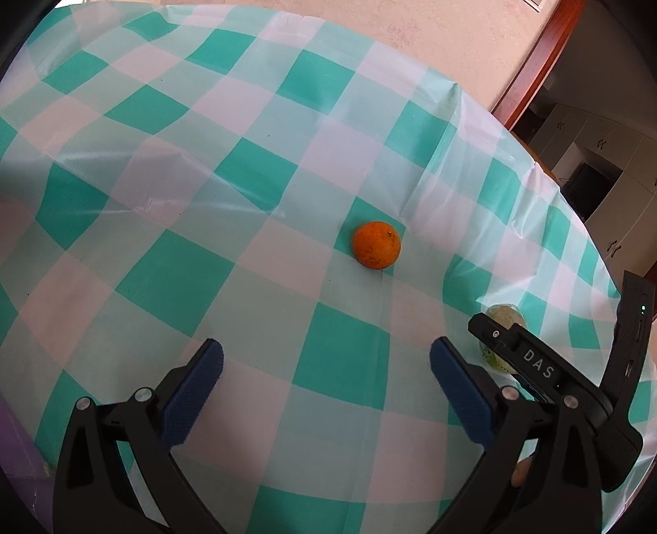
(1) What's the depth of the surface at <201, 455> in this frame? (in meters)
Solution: 0.080m, roughly.
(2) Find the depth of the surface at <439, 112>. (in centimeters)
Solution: 19.1cm from the camera.
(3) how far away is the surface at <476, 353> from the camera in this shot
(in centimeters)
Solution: Approximately 19.2cm.
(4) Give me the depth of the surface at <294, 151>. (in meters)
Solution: Approximately 0.201m.
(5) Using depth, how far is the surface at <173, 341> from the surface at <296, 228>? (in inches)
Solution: 4.9in
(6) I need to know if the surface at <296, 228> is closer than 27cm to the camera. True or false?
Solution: true
